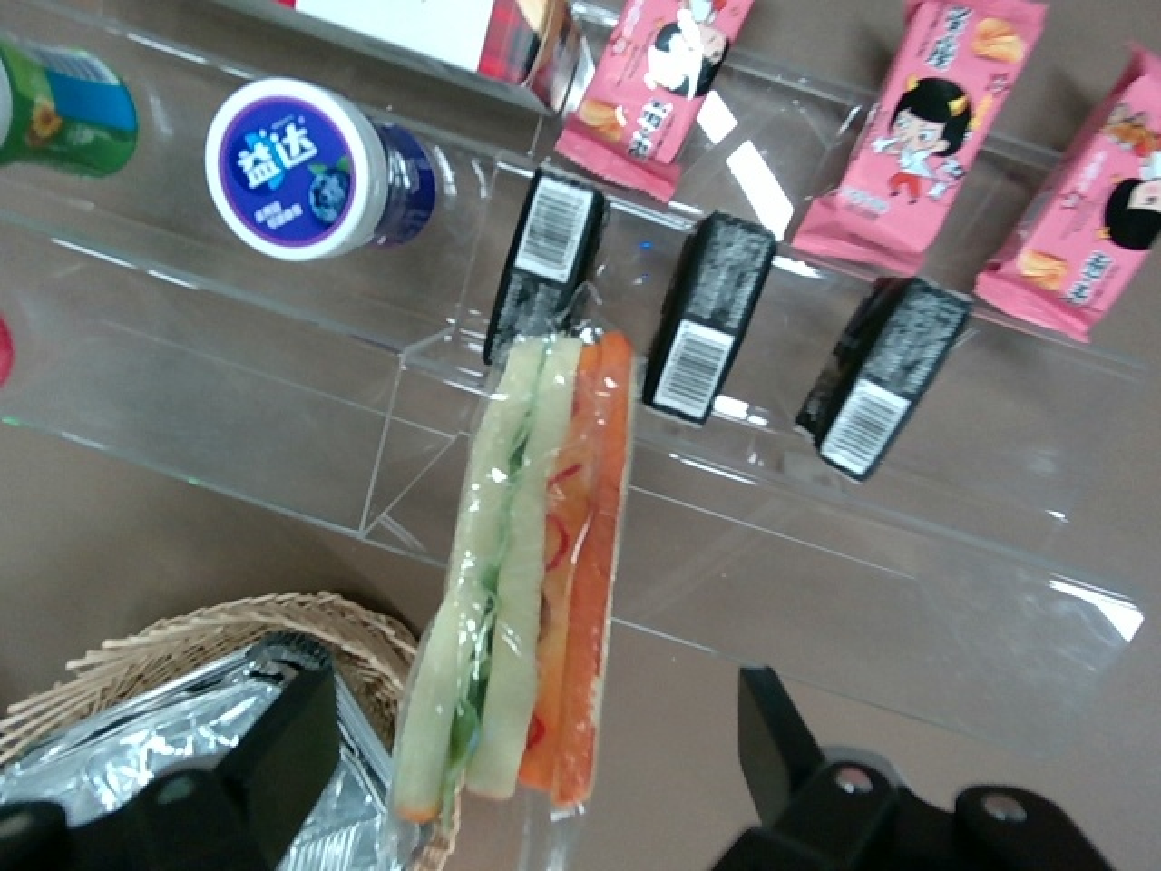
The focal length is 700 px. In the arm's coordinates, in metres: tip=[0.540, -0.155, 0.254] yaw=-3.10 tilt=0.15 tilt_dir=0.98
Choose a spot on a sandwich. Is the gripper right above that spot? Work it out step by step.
Sandwich: pixel (528, 581)
Where the gripper would land: (567, 589)
Offset right in the picture: about -0.011 m
Offset up in the picture: about 0.001 m
Picture right, in the arm's axes = (cos(yaw), sin(yaw)) = (cos(-3.10), sin(-3.10)) = (-0.999, -0.042)
Picture up, in the arm's axes = (-sin(yaw), cos(yaw)) = (0.042, -0.999)
Move = offset right * picture right + offset up * picture up = -0.011 * (-0.999, -0.042) + 0.001 * (0.042, -0.999) = (0.011, -0.001) m
New position = tip + move = (0.540, -0.155) + (0.011, -0.001) = (0.551, -0.156) m
Length of the move = sqrt(0.011^2 + (-0.001)^2) = 0.011 m
Lined up (within 0.02 m)? 0.011 < 0.02, so yes
